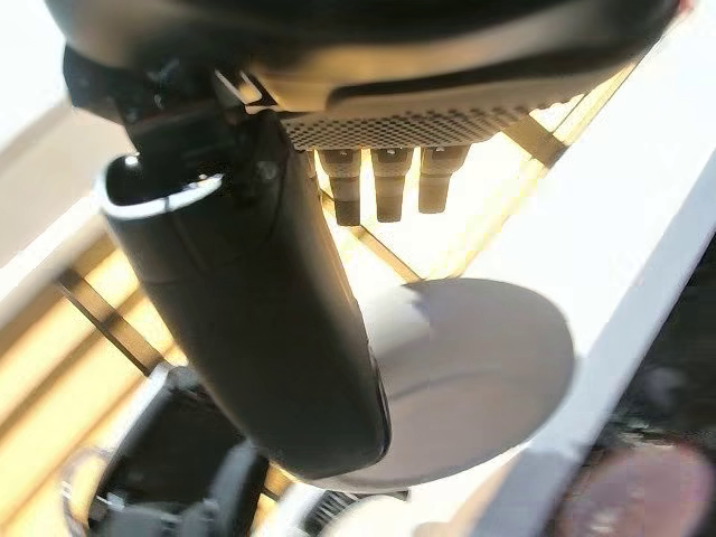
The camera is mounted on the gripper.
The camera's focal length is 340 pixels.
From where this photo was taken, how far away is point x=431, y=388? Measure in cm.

Maybe 15.3 centimetres.

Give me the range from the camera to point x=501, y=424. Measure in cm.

It's about 17.4 centimetres away.

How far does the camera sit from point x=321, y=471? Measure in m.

It's roughly 0.096 metres from the lens.

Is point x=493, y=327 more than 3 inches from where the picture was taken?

Yes

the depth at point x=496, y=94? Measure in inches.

Close to 2.4 inches.

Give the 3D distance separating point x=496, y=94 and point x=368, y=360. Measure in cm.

~6.4 centimetres

